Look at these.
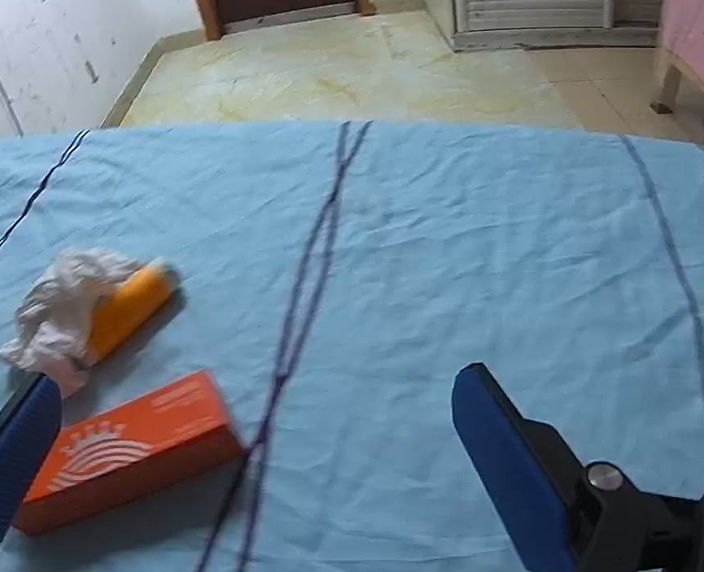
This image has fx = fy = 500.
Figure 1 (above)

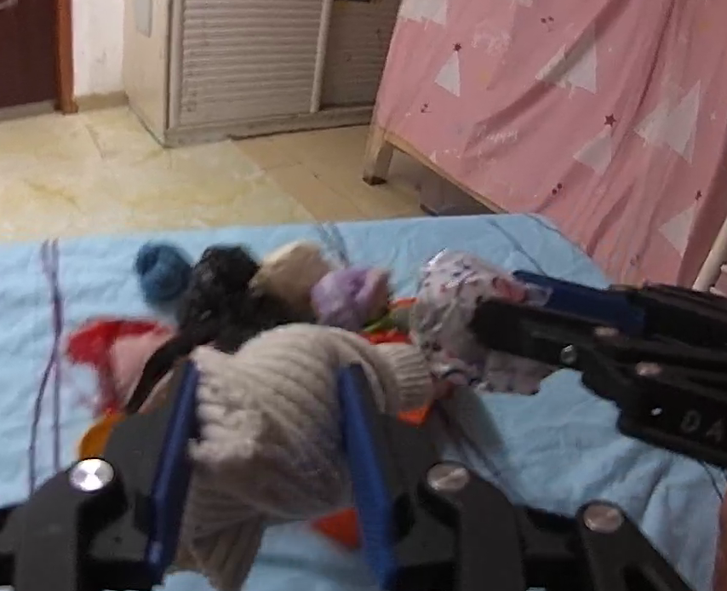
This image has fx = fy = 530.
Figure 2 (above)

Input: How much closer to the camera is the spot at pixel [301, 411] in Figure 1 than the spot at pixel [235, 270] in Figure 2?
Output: 0.105 metres
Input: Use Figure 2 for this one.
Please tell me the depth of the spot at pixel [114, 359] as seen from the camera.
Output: about 0.230 metres
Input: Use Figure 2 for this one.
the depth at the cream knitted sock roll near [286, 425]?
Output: about 0.108 metres
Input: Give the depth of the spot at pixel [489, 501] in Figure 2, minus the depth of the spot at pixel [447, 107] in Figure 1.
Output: -1.584 metres
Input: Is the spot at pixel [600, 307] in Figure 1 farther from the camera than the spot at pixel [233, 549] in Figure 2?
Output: yes
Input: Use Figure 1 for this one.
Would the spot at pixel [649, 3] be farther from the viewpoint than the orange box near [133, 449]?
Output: yes
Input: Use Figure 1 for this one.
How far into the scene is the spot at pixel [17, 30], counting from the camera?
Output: about 1.169 metres
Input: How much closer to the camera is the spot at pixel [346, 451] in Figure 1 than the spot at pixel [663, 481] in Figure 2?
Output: 0.110 metres
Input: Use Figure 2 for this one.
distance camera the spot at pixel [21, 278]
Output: about 0.285 metres
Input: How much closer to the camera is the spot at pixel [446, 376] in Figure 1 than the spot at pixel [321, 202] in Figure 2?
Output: 1.782 metres
